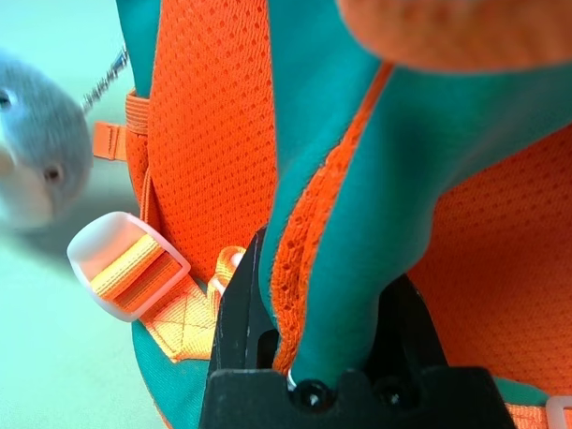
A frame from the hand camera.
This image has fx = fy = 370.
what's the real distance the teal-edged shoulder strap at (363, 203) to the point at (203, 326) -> approximately 0.088 metres
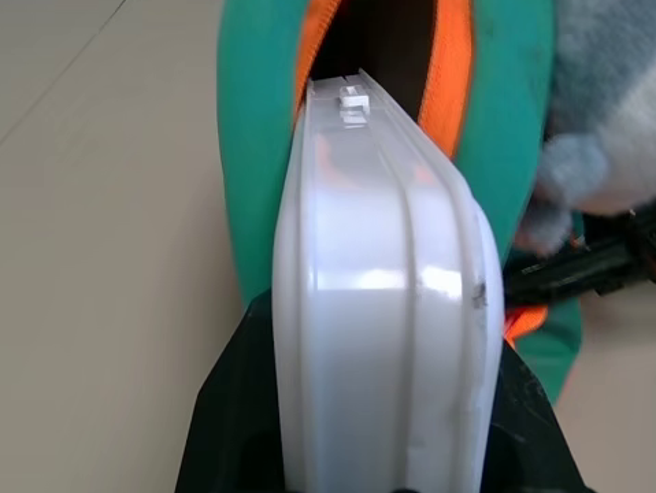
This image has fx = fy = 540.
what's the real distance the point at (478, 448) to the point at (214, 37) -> approximately 0.606 metres
